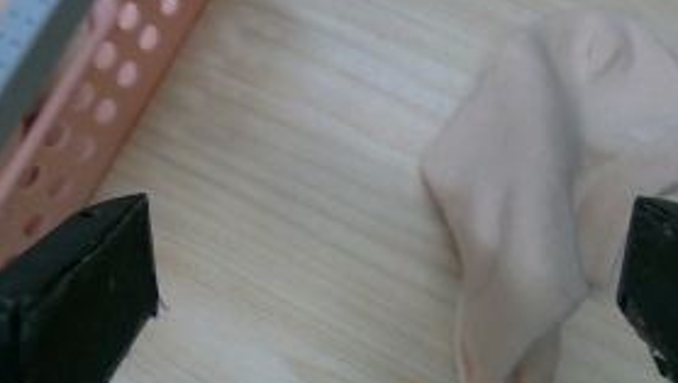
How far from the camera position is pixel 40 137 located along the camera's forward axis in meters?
0.157

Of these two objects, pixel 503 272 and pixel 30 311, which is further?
pixel 503 272

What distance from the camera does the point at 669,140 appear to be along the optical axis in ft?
0.601

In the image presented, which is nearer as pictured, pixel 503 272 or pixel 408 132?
pixel 503 272

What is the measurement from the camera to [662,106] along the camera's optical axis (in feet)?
0.609

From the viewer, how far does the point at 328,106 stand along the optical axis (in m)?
0.198

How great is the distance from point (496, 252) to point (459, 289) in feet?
0.128

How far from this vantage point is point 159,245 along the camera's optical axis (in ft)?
0.637

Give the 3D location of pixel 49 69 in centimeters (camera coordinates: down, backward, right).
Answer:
(-3.0, -13.0, -7.1)

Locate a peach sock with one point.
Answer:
[554,235]

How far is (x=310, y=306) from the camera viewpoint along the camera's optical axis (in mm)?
185

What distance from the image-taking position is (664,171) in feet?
0.595

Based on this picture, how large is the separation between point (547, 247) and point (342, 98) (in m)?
0.095

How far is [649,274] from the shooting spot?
0.285 ft

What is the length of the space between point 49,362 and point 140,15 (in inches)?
5.48

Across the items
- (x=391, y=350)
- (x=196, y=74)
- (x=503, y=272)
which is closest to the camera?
(x=503, y=272)

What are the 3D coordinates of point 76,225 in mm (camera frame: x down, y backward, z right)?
(5, -81, -40)

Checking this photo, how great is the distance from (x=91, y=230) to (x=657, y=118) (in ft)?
0.609
